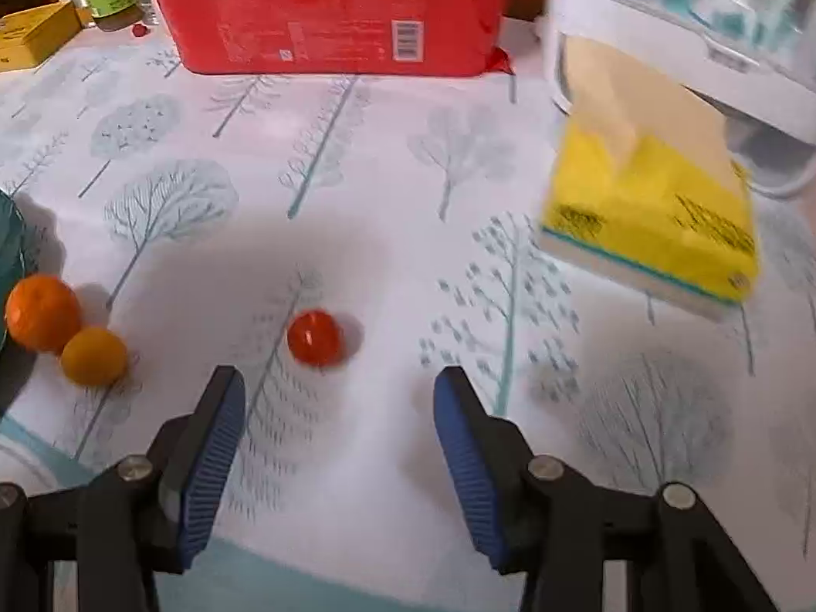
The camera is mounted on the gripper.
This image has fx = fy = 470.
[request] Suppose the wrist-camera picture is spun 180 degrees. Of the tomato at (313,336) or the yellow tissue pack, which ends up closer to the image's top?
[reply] the tomato
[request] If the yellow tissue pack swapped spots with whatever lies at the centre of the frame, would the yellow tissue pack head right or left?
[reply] left
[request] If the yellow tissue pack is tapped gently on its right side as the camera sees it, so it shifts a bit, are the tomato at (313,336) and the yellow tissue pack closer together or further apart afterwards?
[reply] closer together
